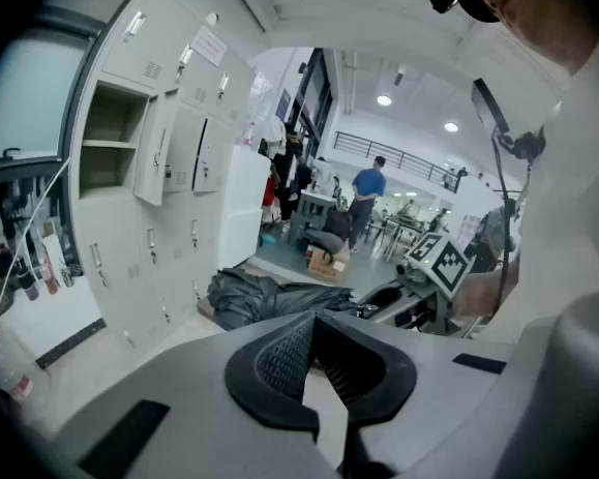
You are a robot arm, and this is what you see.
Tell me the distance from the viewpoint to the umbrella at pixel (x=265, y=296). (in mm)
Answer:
203 mm
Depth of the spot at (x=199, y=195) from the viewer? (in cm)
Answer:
86.3 cm
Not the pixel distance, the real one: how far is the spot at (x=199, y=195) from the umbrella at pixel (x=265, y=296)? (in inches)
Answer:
37.1 in
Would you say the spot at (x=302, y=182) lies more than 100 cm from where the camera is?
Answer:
yes
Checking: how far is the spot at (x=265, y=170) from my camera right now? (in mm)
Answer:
1365 mm
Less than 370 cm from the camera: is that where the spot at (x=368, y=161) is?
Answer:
no
